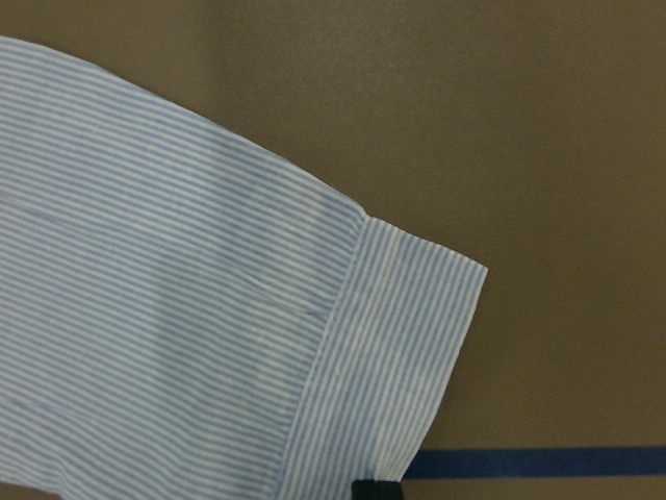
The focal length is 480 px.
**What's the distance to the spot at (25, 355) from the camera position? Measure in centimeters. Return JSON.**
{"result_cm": 16.2}

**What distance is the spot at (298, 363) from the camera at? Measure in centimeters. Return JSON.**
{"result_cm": 15.4}

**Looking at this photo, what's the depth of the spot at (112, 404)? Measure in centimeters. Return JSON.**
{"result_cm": 15.8}

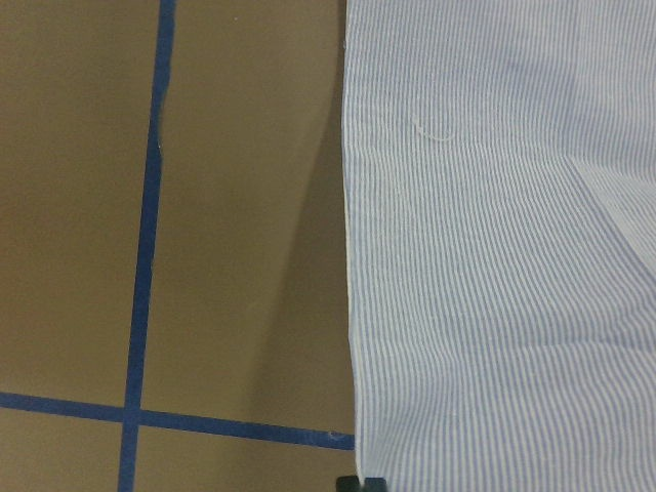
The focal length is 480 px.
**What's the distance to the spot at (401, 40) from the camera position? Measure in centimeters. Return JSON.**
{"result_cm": 26.8}

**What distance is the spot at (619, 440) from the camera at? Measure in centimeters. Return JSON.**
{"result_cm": 24.9}

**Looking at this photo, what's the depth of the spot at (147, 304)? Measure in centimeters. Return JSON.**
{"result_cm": 28.3}

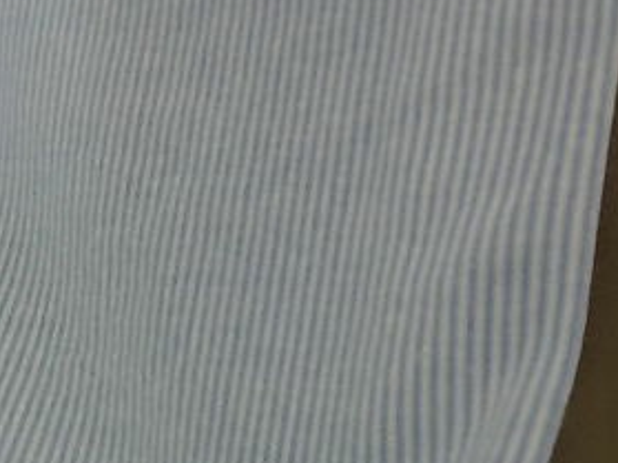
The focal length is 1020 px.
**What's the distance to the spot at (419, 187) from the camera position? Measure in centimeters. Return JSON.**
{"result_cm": 22.1}

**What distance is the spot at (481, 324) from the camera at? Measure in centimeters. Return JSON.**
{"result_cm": 21.8}

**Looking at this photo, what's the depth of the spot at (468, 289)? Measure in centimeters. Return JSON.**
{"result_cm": 21.8}

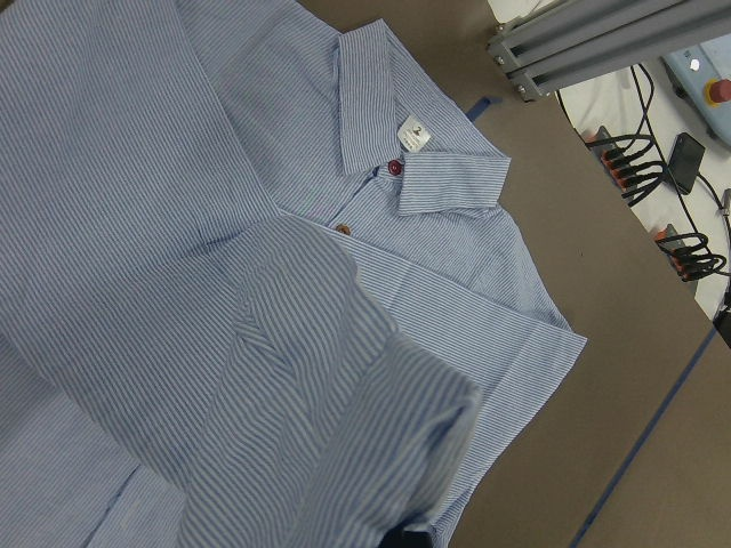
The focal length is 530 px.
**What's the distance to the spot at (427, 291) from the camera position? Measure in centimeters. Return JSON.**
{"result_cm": 46.0}

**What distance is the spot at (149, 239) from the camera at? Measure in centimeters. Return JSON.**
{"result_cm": 36.4}

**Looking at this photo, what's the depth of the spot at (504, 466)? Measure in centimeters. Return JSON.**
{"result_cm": 51.1}

